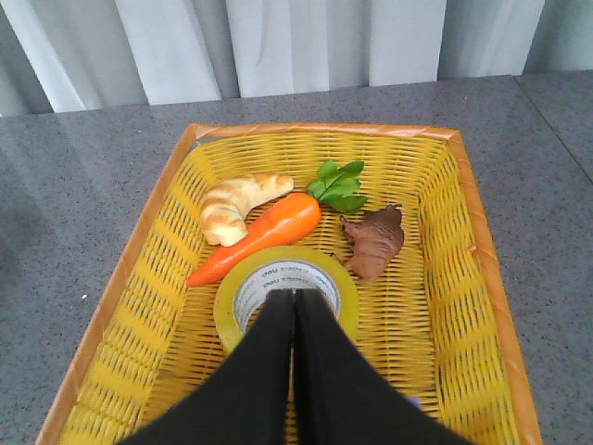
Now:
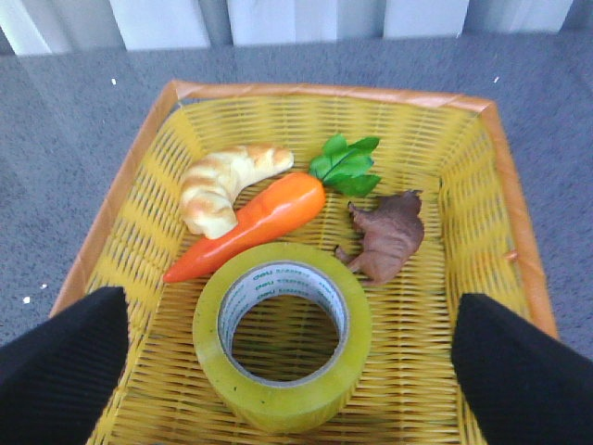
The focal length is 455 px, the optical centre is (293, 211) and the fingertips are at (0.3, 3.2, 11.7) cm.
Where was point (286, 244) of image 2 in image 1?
[289, 246]
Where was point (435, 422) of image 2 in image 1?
[417, 388]
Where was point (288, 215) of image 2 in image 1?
[290, 227]
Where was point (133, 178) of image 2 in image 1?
[162, 199]
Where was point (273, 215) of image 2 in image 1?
[278, 227]
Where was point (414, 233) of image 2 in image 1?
[396, 238]
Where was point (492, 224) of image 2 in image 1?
[458, 226]
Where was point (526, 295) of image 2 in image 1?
[484, 276]
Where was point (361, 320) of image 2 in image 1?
[350, 300]
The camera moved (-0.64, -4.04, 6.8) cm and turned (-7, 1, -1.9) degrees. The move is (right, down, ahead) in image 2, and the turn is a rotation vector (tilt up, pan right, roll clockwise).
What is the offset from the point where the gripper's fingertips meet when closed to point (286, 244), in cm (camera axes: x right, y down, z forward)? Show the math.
In image 1: (289, 246)
Lens distortion: small
With the camera's turn undone = (289, 246) rotated by (7, -1, 1.9) degrees = (281, 190)
Parallax in y = 190 - 244 = -54 px
Pixels from centre = 190 - 211 = -21 px
Depth = (focal length * move down - pixels from centre * move ahead) / parallax = (455 * (-4.04) - (-21) * 6.8) / (-54) = (-1838.2 - (-142.8)) / (-54) = -1695.4 / (-54) = 31.4 cm
Right of the camera = (x - centre x) * depth / focal length = (286 - 293) * 31.4 / 455 = -0.5 cm
Down from the camera = (y - centre y) * depth / focal length = (244 - 211) * 31.4 / 455 = 2.3 cm
Offset = (right, down, depth) - fingertips = (-0.5, 2.3, 31.4) - (0.3, 3.2, 11.7) = (-0.8, -0.9, 19.7) cm
If I closed now, would that point be between the fingertips? no
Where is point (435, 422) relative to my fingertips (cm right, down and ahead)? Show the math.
In image 1: (417, 388)
Lens distortion: small
With the camera's turn undone = (417, 388) rotated by (7, -1, 1.9) degrees = (399, 330)
Parallax in y = 330 - 422 = -92 px
Pixels from centre = 330 - 211 = 119 px
Depth = (focal length * move down - pixels from centre * move ahead) / parallax = (455 * (-4.04) - 119 * 6.8) / (-92) = (-1838.2 - 809.2) / (-92) = -2647.4 / (-92) = 28.8 cm
Right of the camera: about 8.9 cm
Down from the camera: about 13.2 cm
Offset = (right, down, depth) - fingertips = (8.9, 13.2, 28.8) - (0.3, 3.2, 11.7) = (8.6, 10.0, 17.1) cm
If I closed now, would that point be between the fingertips? no
